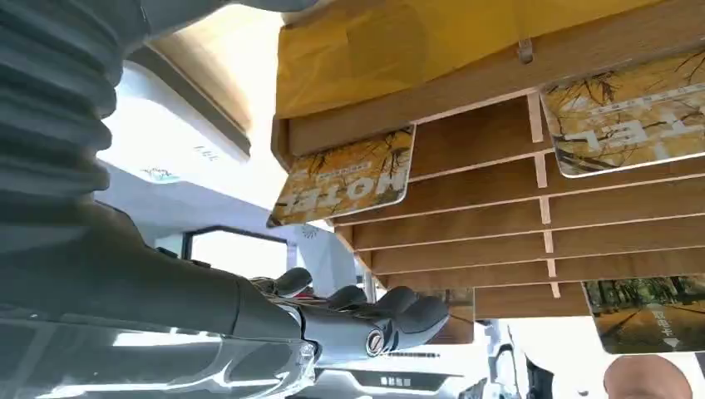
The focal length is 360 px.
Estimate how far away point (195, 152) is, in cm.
23.4
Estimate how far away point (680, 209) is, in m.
0.144
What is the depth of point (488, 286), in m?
0.212
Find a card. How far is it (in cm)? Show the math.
Pixel: (647, 309)
Opposite edges: (643, 278), (648, 352)
Size in the image = sqrt((648 - 643)^2 + (352 - 278)^2) = 74 px
Real size ≈ 3.7 cm
Depth = focal length * real size / size in the image = 360 * 3.7 / 74 = 18.0 cm
